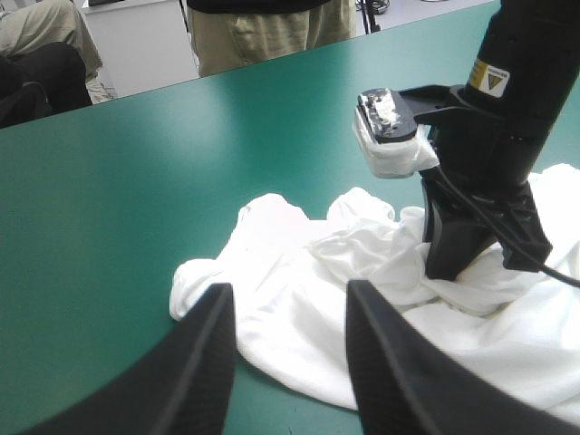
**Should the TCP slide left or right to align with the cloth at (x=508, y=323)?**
right

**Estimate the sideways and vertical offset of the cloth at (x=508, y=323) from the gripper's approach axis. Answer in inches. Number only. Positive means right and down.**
(6.1, 4.9)

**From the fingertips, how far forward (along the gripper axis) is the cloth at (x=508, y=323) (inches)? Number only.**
6.4

